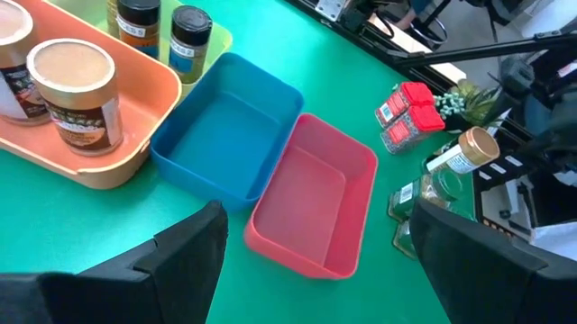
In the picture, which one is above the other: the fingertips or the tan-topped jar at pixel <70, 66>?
the tan-topped jar at pixel <70, 66>
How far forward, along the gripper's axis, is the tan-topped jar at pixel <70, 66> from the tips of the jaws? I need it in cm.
15.9 centimeters
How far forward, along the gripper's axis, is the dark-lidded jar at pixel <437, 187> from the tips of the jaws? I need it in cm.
24.9 centimeters
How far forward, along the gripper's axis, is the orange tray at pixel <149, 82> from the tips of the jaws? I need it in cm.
25.5 centimeters
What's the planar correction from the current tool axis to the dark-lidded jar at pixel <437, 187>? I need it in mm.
right: 179 millimeters, down: 101 millimeters
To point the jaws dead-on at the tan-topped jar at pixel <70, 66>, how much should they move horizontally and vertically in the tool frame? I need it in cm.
left: 19.6 centimeters, up: 5.1 centimeters
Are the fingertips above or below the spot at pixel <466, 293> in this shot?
above
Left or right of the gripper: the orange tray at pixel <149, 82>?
left
